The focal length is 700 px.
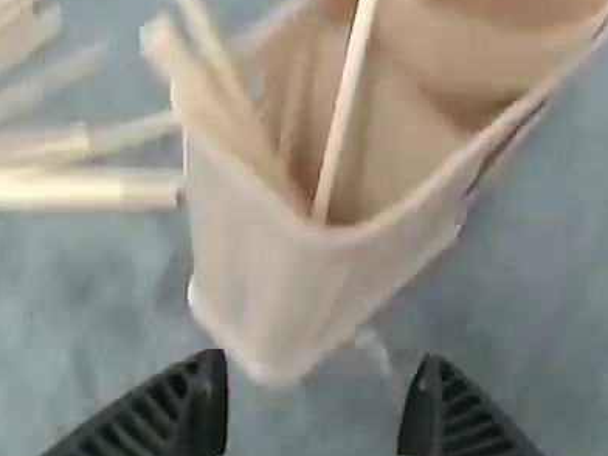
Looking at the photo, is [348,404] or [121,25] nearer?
[348,404]

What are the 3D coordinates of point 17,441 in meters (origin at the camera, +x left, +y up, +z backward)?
(0.121, -0.090, -0.290)

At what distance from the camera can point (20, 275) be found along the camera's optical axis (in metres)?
0.323

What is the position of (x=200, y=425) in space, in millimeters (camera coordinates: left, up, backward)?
(17, -33, -117)

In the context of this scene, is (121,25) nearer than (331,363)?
No

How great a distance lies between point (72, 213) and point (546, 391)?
23.9 cm

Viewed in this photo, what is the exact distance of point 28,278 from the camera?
32.2cm

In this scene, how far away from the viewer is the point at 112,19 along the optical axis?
398 mm

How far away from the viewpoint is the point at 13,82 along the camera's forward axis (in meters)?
0.371

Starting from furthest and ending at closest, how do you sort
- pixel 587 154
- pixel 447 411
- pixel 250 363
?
pixel 587 154 > pixel 250 363 > pixel 447 411

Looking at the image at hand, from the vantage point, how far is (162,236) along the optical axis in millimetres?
340

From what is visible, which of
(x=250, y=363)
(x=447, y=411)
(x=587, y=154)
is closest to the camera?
(x=447, y=411)

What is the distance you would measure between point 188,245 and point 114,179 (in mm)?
53

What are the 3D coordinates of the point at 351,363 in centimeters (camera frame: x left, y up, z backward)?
(-2.2, -6.2, -32.2)

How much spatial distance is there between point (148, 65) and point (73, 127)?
5.6 cm

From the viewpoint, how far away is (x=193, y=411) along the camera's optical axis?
0.376ft

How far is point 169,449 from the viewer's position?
100 millimetres

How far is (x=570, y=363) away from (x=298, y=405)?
12.9cm

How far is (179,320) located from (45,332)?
0.060 meters

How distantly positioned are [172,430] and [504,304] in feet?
0.873

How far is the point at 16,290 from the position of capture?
0.319 meters

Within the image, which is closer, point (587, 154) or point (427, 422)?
point (427, 422)

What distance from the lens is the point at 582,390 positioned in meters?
0.330
